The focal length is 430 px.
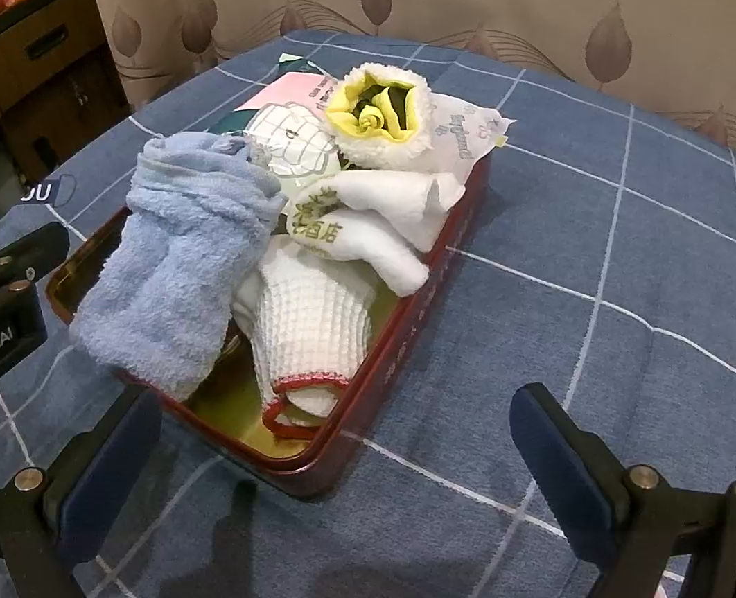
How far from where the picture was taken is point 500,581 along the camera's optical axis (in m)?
0.13

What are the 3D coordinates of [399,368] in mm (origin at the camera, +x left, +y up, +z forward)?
(-15, -32, 194)

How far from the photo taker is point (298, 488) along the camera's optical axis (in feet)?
0.49

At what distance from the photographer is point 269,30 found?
53.4 centimetres

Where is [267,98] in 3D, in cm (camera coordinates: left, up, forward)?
(5.2, 10.6, 20.4)

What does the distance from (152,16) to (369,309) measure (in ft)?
2.16

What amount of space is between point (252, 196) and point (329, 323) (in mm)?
59

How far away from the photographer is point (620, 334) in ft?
0.65

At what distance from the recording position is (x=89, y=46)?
592mm

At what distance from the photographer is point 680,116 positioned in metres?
0.33

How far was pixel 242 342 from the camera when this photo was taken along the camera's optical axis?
210 mm

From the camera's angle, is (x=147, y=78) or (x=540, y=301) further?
(x=147, y=78)

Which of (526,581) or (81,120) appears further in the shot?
(81,120)

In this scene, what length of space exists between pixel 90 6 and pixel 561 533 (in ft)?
3.18

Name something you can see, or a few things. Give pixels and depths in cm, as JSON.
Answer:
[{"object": "red metal tray", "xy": [411, 321], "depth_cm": 18.1}, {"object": "white-and-yellow roll", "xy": [387, 117], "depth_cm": 18.5}, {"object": "light blue towel", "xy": [182, 273], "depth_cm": 15.7}]

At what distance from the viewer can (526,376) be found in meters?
0.19

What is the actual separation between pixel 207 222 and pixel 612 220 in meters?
0.25

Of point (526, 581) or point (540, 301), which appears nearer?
point (526, 581)
